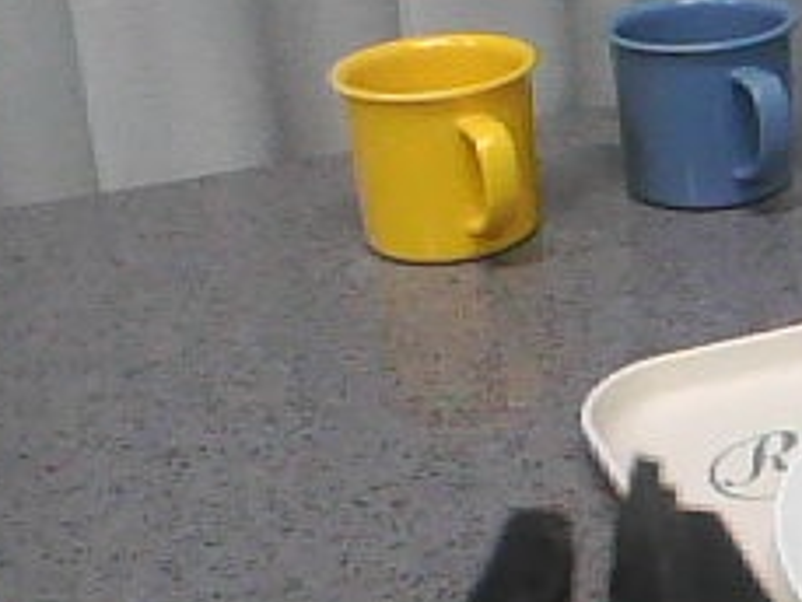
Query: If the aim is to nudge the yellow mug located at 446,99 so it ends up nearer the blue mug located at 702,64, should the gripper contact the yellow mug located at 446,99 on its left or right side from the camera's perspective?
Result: Left.
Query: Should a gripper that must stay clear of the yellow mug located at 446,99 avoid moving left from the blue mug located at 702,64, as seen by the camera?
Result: Yes.
